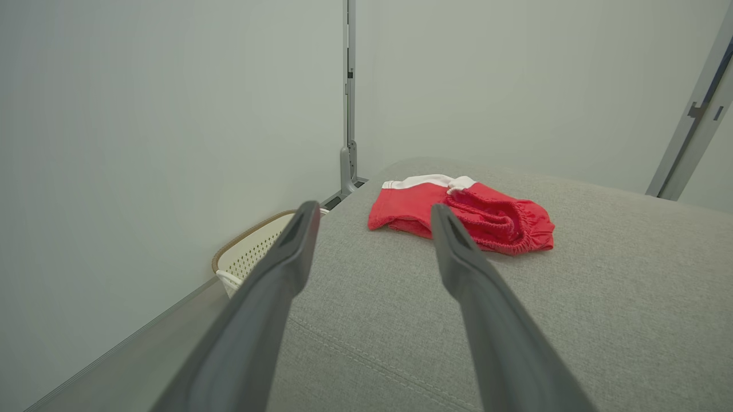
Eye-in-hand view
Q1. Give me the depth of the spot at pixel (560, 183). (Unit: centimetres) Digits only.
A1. 49.6

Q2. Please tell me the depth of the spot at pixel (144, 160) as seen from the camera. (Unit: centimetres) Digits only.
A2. 47.8

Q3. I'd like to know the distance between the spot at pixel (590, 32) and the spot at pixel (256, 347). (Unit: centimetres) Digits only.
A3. 98.8

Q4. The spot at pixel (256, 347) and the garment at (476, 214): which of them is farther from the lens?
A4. garment at (476, 214)

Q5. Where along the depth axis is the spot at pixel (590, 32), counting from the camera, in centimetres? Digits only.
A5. 69.5

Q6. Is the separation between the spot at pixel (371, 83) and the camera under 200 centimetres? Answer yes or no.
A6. Yes

